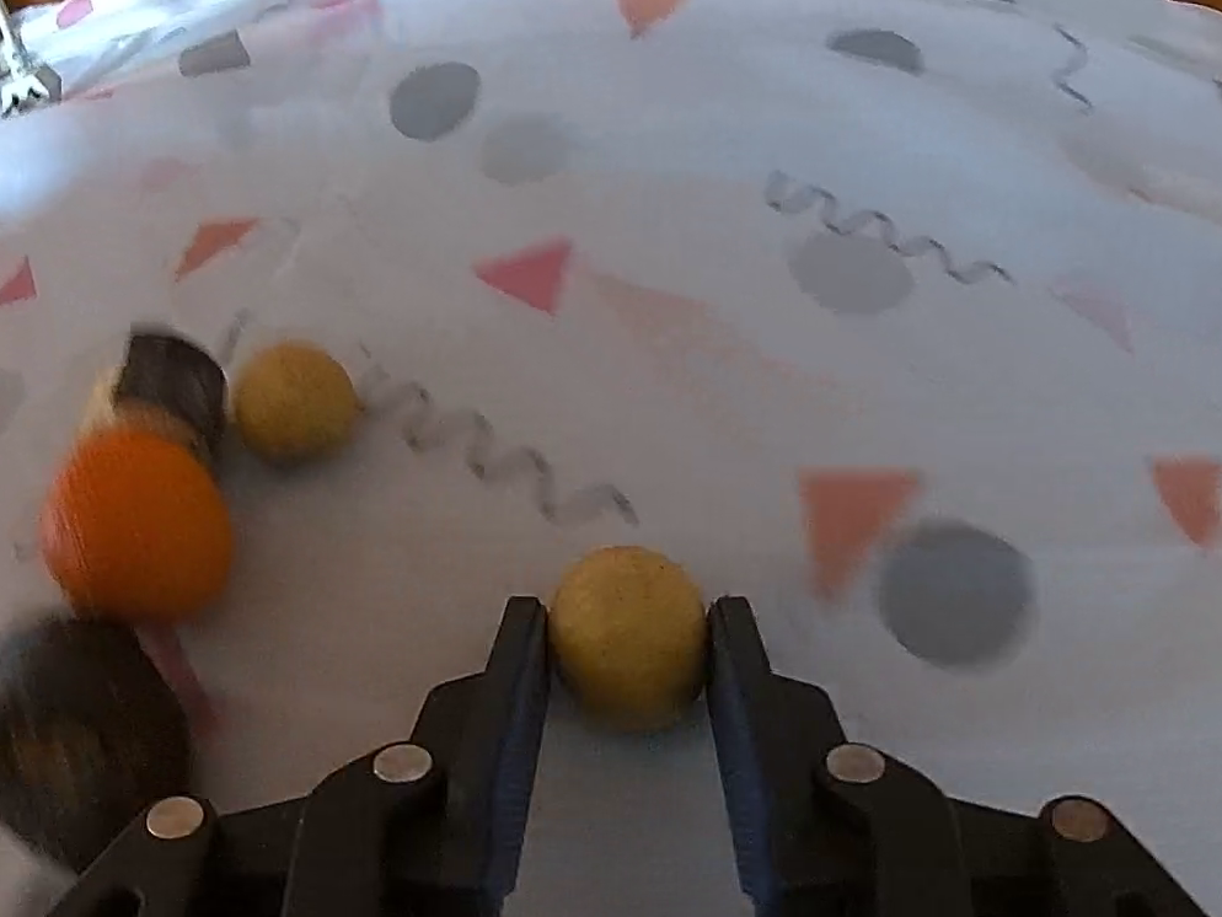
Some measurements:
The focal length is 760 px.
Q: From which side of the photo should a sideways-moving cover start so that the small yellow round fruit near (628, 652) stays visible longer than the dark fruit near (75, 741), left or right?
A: left
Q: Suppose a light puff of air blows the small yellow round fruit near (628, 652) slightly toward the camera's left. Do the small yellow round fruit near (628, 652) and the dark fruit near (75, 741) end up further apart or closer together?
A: closer together
